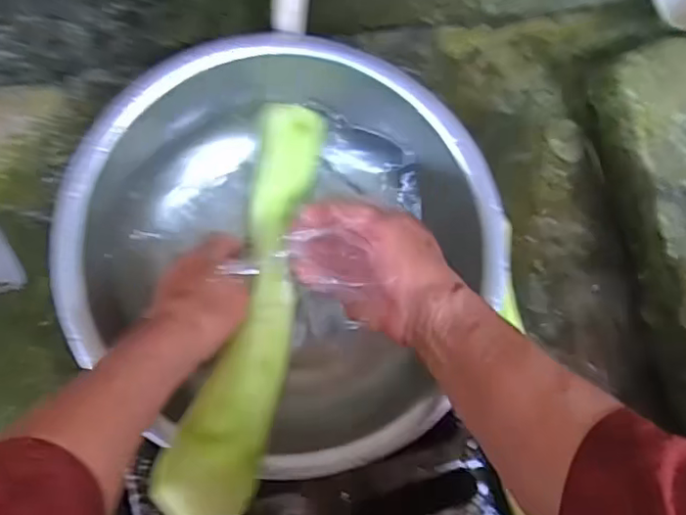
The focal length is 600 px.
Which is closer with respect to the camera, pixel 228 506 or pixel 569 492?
pixel 569 492

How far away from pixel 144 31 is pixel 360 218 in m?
0.242

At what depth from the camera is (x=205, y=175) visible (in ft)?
1.621

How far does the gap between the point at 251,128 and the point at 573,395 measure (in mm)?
327

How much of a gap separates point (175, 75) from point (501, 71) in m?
0.312

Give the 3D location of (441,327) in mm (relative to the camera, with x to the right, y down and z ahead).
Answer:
(61, 43, 372)

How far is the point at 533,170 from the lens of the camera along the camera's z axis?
0.559 metres

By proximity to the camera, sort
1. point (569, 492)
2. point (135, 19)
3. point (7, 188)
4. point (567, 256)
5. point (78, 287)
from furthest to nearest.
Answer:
point (567, 256) > point (7, 188) > point (135, 19) > point (78, 287) > point (569, 492)

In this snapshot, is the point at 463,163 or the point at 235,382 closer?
the point at 235,382

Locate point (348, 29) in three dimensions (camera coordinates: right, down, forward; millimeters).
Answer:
(5, -201, 527)

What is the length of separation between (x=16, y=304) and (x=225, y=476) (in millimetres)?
254

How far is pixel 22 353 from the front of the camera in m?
0.478

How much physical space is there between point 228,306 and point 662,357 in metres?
0.398

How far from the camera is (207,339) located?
37.5 cm

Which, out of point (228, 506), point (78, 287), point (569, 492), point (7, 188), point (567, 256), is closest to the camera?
point (569, 492)

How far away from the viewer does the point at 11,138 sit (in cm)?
49.0

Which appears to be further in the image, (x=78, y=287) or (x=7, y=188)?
(x=7, y=188)

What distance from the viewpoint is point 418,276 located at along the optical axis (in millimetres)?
384

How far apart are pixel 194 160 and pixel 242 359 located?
0.627 feet

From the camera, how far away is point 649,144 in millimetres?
522

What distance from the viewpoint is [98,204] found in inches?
16.72

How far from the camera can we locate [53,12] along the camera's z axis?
16.69 inches

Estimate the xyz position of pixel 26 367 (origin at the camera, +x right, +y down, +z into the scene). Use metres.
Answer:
(-0.260, 0.091, 0.478)
